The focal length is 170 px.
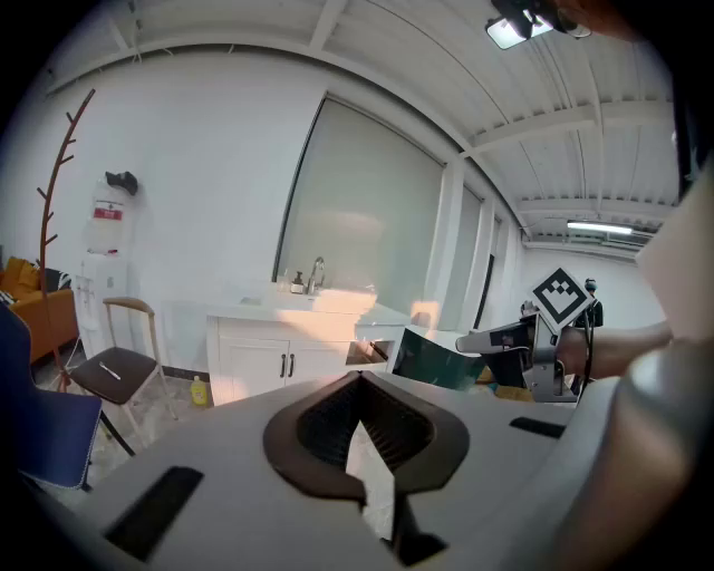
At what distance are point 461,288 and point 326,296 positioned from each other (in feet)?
6.476

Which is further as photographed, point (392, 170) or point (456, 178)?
point (456, 178)

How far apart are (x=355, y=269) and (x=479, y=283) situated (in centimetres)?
196.6

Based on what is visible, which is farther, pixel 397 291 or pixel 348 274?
pixel 397 291

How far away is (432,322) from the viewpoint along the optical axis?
181.0 centimetres

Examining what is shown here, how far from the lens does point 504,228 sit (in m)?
2.462

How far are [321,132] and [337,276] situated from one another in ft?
4.087

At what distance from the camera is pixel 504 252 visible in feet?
8.063

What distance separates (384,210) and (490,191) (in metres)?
1.979

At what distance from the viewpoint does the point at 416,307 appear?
1.854 m

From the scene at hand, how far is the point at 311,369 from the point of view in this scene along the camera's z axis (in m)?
0.747

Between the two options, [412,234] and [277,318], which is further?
[412,234]

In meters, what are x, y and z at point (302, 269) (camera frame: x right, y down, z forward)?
(-0.414, -0.126, 1.238)

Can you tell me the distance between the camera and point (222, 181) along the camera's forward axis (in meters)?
0.786

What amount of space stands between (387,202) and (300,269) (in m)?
1.000

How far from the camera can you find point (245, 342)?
1.949 ft

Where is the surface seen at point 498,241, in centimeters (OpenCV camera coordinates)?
(263.2, -83.3, 255.9)

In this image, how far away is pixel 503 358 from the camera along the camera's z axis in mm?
178

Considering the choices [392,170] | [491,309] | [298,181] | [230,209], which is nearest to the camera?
[230,209]

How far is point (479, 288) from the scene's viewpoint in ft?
7.130

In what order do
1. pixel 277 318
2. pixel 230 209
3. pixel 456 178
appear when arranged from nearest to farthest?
pixel 277 318 → pixel 230 209 → pixel 456 178

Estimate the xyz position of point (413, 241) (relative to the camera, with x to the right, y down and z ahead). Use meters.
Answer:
(0.583, -0.465, 1.676)

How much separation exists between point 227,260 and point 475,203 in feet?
10.180
